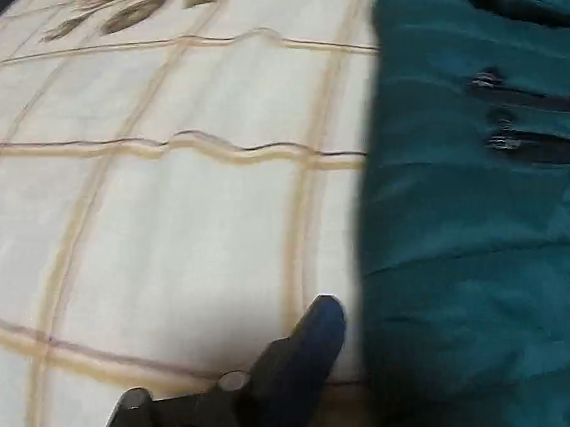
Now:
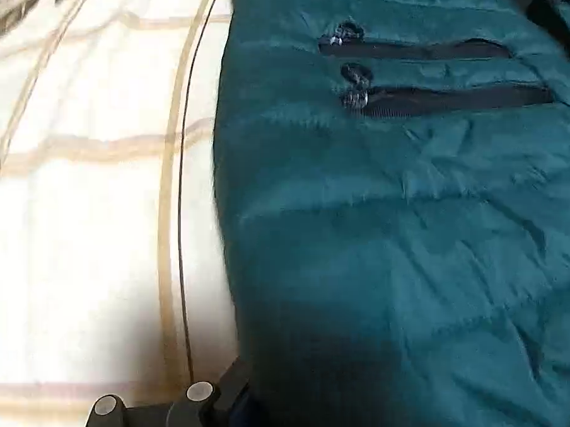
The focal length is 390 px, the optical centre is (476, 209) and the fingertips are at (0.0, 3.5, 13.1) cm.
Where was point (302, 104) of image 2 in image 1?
[450, 142]
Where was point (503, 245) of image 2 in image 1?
out of view
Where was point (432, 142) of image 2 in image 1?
out of view
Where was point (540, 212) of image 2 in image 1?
out of view
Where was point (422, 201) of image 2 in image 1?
[560, 243]
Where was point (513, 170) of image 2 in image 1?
out of view
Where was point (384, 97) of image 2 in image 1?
[528, 143]
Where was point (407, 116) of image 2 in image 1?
[550, 163]
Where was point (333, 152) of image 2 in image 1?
[479, 189]
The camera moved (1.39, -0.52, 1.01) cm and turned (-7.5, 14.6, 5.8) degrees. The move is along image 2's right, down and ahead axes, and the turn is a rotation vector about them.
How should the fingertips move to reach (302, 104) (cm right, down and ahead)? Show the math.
In image 1: (450, 142)
Lens distortion: too large to triangulate
Depth ≈ 13.0 cm
Right of the camera ≈ -6.4 cm
Down from the camera ≈ -3.9 cm
Offset = (right, down, depth) - fingertips = (-6.4, -3.9, 13.0) - (0.0, 3.5, 13.1) = (-6.4, -7.4, -0.1) cm
If I closed now, would that point be between the fingertips? no
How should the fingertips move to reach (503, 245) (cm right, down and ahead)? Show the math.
In image 1: out of view, so can't triangulate
Depth ≈ 12.3 cm
Right of the camera = (x - centre x) · depth / focal length = (503 - 476) · 12.3 / 390 = 0.9 cm
Down from the camera = (y - centre y) · depth / focal length = (245 - 209) · 12.3 / 390 = 1.1 cm
Offset = (right, down, depth) - fingertips = (0.9, 1.1, 12.3) - (0.0, 3.5, 13.1) = (0.9, -2.4, -0.8) cm
If I closed now, would that point be between the fingertips? no
